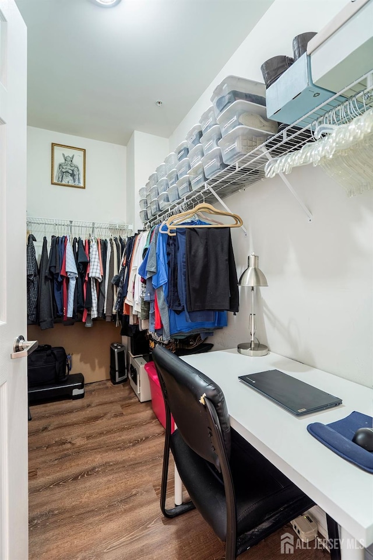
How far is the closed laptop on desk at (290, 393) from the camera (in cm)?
93.0
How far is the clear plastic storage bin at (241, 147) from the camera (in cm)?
125.7
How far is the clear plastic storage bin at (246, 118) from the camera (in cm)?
121.1
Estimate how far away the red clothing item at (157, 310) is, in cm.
177.1
